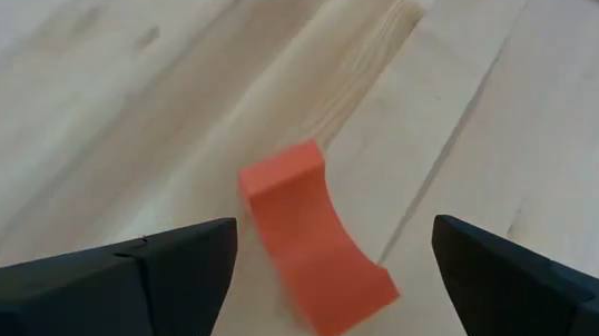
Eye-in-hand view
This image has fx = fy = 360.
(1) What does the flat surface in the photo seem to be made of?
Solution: It seems to be made of pale wood.
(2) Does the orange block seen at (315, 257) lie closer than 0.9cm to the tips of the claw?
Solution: No
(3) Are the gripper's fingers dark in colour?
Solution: Yes, the gripper's fingers are black or very dark.
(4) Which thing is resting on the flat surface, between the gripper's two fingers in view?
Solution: An orange-red block with a curved middle is resting on the surface between the fingers.
